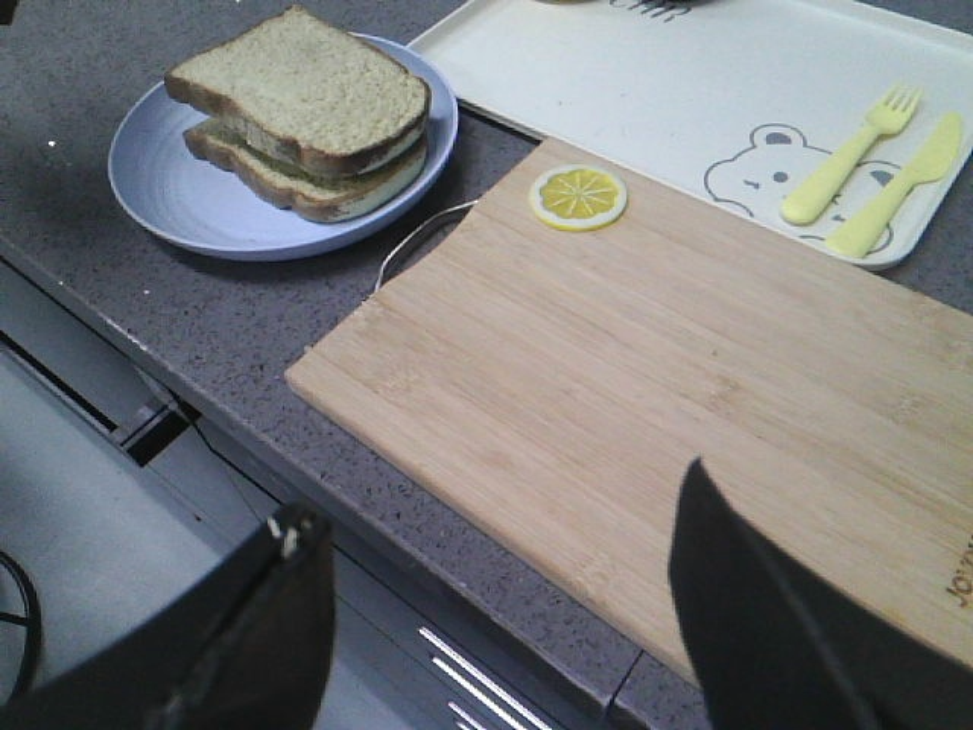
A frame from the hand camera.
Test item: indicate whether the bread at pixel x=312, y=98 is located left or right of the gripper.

left

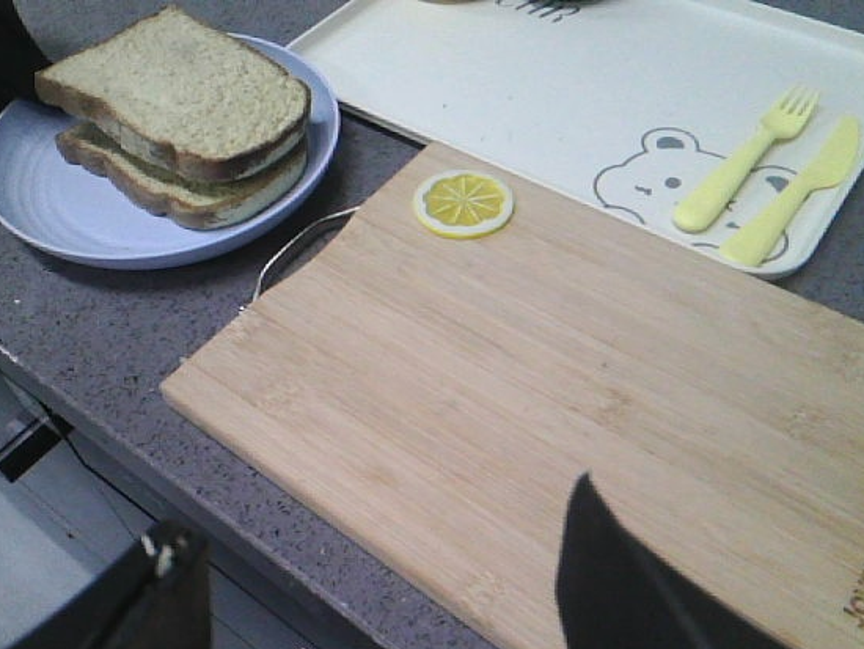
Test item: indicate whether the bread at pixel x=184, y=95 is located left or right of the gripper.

left

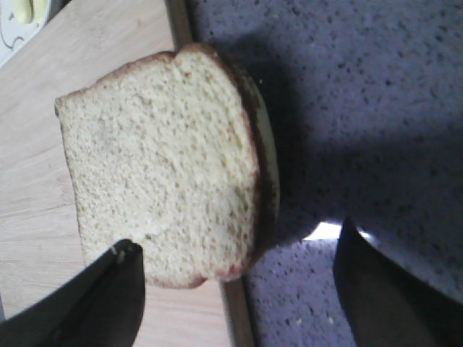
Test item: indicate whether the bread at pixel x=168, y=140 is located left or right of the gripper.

left

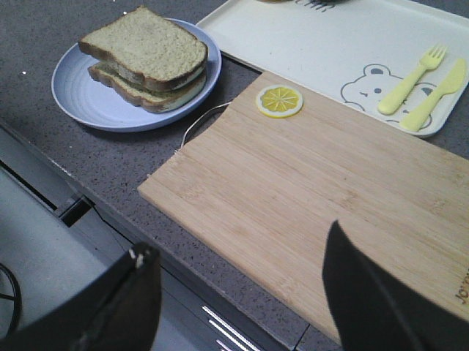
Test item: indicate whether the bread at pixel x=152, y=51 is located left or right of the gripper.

left

